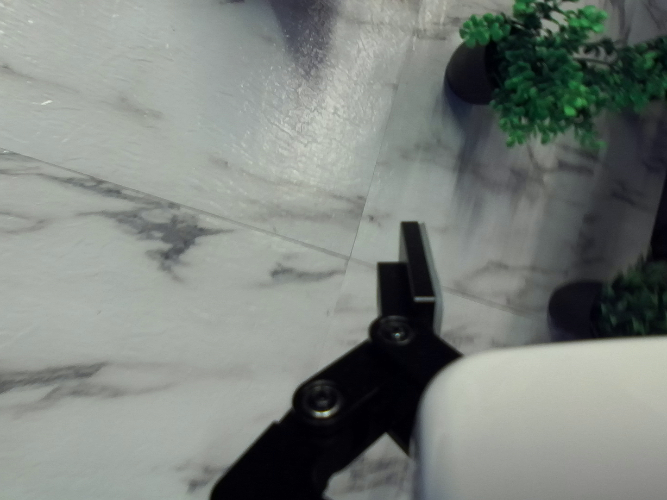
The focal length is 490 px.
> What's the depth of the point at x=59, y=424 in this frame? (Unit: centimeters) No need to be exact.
about 34 cm
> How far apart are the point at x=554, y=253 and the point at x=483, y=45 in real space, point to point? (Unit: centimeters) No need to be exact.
about 29 cm
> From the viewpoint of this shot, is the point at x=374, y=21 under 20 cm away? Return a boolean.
false
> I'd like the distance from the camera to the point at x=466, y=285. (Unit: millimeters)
about 506 mm
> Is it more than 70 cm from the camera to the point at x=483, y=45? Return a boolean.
false
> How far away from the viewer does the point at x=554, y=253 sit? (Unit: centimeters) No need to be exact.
about 57 cm
